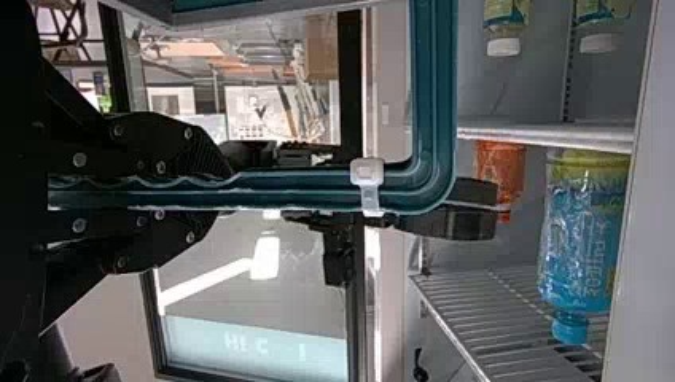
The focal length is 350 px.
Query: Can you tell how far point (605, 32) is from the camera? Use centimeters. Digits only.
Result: 44.1
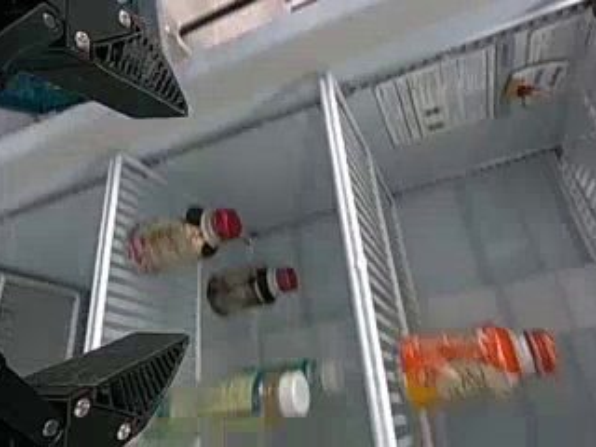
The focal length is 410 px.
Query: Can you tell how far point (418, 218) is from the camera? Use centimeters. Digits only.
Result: 69.4
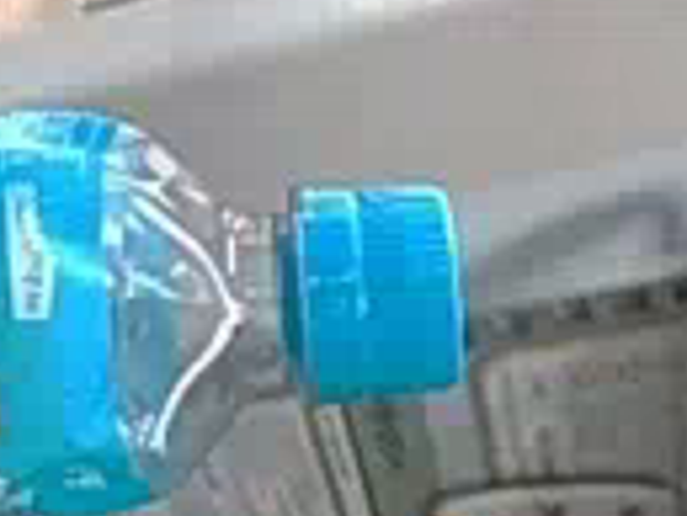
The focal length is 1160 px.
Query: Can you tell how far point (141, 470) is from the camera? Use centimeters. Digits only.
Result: 11.5
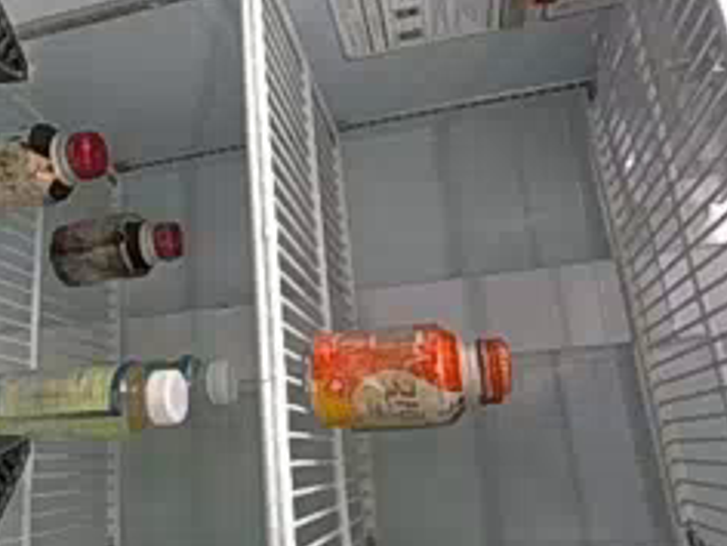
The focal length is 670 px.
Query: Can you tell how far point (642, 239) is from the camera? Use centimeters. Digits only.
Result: 66.2
